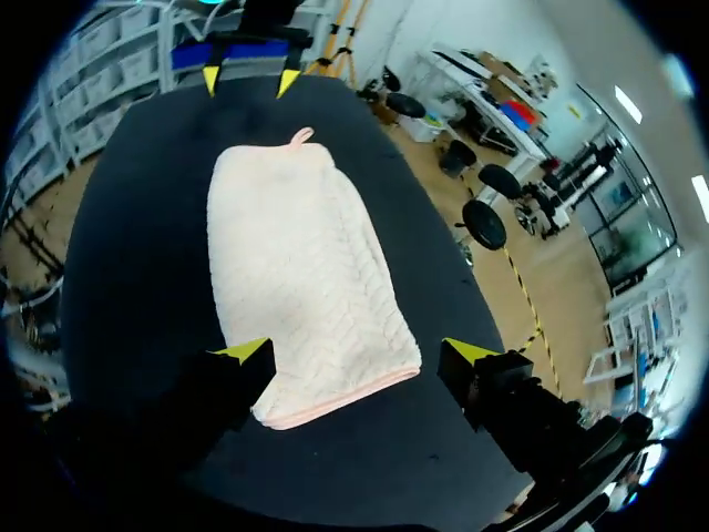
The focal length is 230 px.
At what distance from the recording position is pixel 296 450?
183 mm

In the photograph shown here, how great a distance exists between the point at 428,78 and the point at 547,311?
2.289 metres

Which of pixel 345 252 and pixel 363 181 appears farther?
pixel 363 181

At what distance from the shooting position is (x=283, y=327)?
0.755 ft

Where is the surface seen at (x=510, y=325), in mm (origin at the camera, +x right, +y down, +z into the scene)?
(964, 393, 1240)

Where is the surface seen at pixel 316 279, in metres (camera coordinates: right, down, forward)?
(-0.051, 0.018, 0.272)

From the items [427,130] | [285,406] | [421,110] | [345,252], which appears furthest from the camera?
[427,130]

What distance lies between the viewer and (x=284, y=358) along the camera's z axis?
21.4cm

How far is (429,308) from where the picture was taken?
1.011 ft

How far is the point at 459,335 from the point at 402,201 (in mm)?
237

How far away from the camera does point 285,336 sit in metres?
0.226

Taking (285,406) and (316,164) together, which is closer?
(285,406)

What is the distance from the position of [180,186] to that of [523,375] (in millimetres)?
440

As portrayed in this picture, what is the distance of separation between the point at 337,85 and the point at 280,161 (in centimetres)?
43.3

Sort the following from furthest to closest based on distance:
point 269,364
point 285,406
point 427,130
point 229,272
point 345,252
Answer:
1. point 427,130
2. point 345,252
3. point 229,272
4. point 285,406
5. point 269,364

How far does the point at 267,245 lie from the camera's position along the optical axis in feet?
0.879

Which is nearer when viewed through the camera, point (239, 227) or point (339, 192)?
point (239, 227)

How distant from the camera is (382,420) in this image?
223 millimetres

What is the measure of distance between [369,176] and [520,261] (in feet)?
5.688

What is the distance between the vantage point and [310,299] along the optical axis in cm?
25.6

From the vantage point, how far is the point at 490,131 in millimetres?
2030

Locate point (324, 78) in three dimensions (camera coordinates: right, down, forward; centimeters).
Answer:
(-11.4, -59.1, 56.2)

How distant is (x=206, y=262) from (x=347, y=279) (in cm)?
18.3
